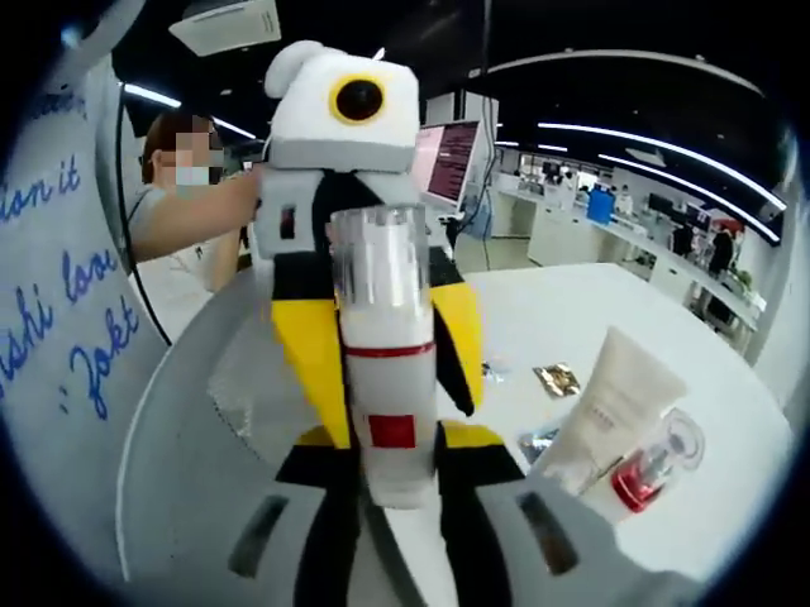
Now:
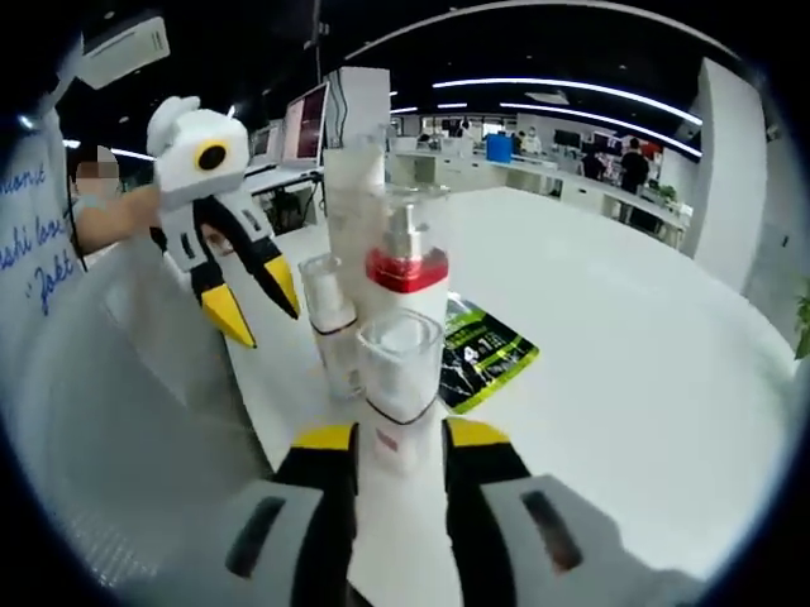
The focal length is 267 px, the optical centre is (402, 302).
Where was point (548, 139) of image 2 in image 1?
[640, 200]
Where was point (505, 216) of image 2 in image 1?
[623, 311]
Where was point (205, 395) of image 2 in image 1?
hidden
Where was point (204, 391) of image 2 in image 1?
hidden
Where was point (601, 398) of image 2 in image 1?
[670, 534]
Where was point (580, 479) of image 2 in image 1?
out of view
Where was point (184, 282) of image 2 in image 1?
moved
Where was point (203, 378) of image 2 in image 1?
hidden
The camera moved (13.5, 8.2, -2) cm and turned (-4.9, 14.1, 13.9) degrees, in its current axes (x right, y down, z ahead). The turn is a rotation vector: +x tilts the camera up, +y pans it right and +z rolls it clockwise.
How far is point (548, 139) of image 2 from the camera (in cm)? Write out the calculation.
In image 1: (640, 200)
Lens distortion: too large to triangulate
Depth by eye ≈ 410.2 cm
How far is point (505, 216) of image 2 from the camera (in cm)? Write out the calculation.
In image 1: (623, 311)
Lens distortion: too large to triangulate
Depth by eye ≈ 63.7 cm
